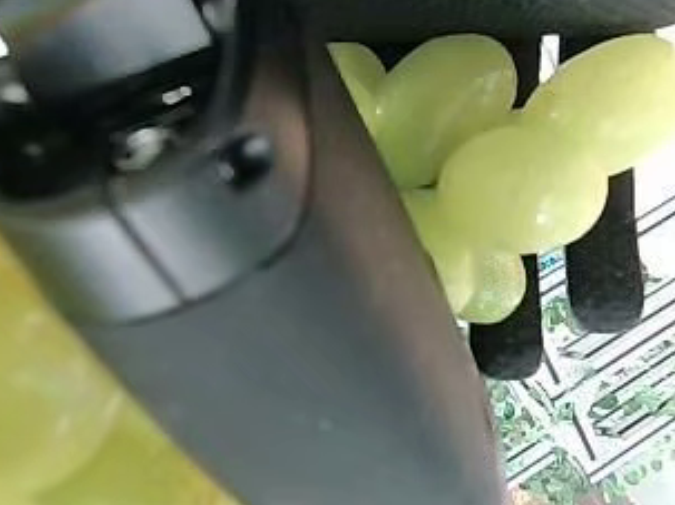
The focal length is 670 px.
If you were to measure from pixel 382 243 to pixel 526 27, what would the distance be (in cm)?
6.3

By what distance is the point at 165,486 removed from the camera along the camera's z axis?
0.084 meters

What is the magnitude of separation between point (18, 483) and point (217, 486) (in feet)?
0.073

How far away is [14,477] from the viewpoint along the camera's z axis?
80 mm

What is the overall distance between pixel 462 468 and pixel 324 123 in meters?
0.045

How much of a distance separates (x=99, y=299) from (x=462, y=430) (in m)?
0.043

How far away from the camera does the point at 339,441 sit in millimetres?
67

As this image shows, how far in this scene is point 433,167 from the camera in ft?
0.364

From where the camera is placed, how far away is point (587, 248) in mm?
133

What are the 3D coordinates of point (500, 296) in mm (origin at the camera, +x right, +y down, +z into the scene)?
(27, 8, 110)

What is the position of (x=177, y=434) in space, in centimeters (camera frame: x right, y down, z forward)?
(-1.5, 1.7, 6.6)

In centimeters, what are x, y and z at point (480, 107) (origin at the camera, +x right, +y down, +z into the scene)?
(2.4, -2.4, 11.1)

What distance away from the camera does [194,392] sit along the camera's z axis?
2.43 inches

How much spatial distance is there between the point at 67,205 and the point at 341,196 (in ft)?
0.071

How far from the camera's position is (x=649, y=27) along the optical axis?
0.103 meters

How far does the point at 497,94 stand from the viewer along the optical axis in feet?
0.368

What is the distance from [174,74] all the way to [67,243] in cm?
1.6

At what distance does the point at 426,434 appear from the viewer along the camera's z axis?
0.237 feet
